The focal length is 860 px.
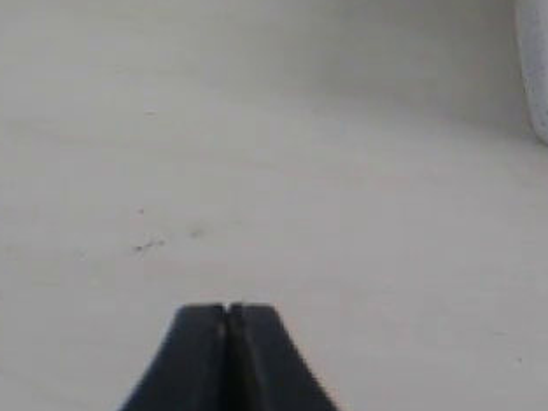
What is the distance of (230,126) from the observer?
465 millimetres

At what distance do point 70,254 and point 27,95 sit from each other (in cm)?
12.4

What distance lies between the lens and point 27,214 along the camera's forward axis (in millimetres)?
384

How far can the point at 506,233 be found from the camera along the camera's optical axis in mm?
436

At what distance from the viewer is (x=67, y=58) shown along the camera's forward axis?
48.8 centimetres

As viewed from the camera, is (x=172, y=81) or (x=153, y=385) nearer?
(x=153, y=385)

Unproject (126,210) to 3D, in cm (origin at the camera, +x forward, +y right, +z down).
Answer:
(39.8, -6.8, 0.2)

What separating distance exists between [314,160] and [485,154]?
10.3cm

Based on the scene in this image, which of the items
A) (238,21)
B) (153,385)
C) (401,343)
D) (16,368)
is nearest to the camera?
(153,385)

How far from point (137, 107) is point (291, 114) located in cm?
8.7

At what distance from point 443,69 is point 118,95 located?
8.50 inches

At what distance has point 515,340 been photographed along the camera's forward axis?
14.98 inches

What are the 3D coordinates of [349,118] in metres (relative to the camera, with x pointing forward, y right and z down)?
(0.492, 0.043, -0.050)

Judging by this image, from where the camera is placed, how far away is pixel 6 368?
320mm

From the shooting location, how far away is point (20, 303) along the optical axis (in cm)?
34.4

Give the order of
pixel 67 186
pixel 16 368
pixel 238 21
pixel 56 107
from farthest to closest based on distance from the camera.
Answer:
pixel 238 21 > pixel 56 107 > pixel 67 186 > pixel 16 368

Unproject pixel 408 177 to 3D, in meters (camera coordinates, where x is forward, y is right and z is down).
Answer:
(0.457, 0.071, -0.015)

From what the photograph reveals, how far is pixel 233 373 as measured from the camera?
0.319 ft

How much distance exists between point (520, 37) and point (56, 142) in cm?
33.9

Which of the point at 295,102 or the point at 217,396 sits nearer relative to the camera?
the point at 217,396

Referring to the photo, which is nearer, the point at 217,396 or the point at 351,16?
the point at 217,396

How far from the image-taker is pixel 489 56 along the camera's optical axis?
581 mm

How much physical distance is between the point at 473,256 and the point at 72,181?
19.4 cm
